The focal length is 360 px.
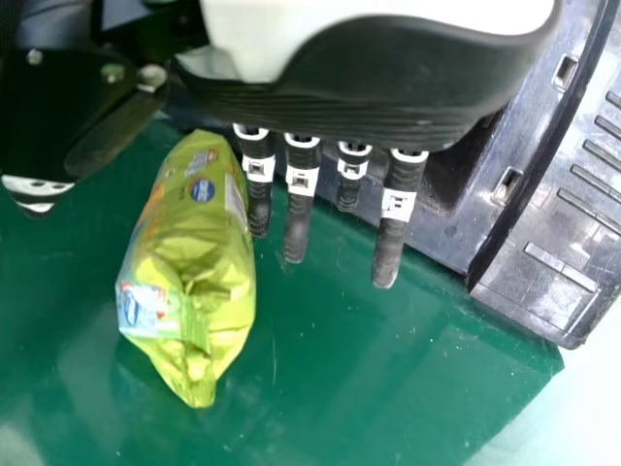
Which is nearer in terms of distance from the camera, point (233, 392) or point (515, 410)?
point (233, 392)

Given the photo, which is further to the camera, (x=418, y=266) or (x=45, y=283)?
(x=418, y=266)

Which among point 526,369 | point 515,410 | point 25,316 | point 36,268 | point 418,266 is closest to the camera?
point 25,316

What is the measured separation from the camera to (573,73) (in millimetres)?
203

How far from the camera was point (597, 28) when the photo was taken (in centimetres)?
18.5

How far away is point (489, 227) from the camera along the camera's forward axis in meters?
0.248

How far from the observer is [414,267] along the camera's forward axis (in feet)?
0.886

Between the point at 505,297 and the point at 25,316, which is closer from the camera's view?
the point at 25,316

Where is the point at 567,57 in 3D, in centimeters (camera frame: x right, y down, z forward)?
(17.5, -10.9, 20.3)

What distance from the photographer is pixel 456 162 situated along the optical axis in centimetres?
25.7

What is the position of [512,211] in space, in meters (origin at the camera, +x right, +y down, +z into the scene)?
(0.134, 0.001, 0.229)

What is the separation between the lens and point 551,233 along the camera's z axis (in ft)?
0.675

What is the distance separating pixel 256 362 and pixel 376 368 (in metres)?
0.059

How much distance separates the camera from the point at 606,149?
18.0cm

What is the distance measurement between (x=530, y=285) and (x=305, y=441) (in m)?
0.186

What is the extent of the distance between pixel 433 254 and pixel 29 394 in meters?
0.262

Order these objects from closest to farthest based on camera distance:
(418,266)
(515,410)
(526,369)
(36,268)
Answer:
(36,268) < (515,410) < (526,369) < (418,266)

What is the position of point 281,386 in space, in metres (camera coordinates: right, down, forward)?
(-0.016, 0.070, 0.130)

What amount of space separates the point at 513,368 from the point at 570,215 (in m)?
0.106

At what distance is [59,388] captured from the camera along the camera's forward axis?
0.289ft

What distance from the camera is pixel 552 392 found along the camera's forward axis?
7.21 inches

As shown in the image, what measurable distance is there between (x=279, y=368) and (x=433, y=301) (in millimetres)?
135

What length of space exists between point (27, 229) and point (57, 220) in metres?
0.018
